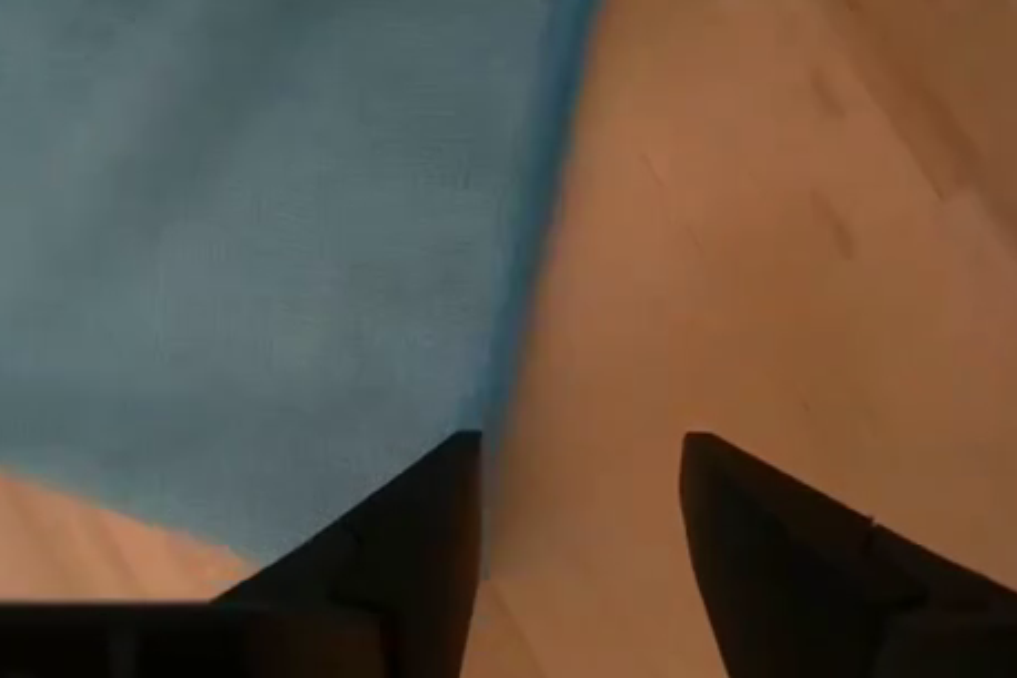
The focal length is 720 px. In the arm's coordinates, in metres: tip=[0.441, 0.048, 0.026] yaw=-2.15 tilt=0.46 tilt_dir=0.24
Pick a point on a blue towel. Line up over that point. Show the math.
Blue towel: pixel (187, 150)
Spot straight below the gripper: (637, 440)
Error right in the image ≈ -0.097 m
Error up in the image ≈ 0.061 m
Image right, in the arm's axes = (cos(yaw), sin(yaw)) = (cos(-2.15), sin(-2.15)) = (-0.547, -0.837)
Image up, in the arm's axes = (-sin(yaw), cos(yaw)) = (0.837, -0.547)
Move = error right * image right + error up * image up = -0.097 * (-0.547, -0.837) + 0.061 * (0.837, -0.547) = (0.104, 0.048) m
Goal = tip + move = (0.441, 0.048) + (0.104, 0.048) = (0.545, 0.096) m
Length of the move = sqrt(0.104^2 + 0.048^2) = 0.115 m
Lined up before the move (within 0.02 m)? 0.115 >= 0.02, so no
